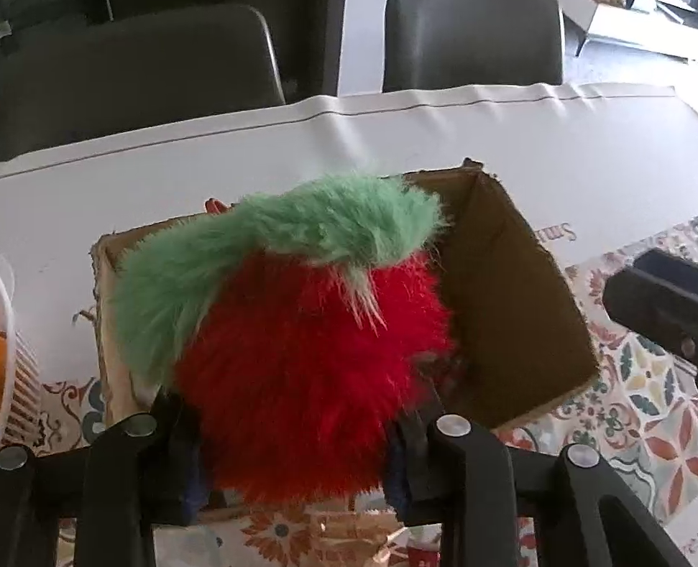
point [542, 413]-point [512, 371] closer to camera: Point [542, 413].
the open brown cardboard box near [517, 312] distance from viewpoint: 10.4 inches.
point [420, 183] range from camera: 9.8 inches.
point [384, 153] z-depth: 18.4 inches.
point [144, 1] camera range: 44.7 inches.
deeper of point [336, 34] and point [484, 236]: Point [336, 34].
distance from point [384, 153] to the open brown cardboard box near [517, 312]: 10.5 inches.
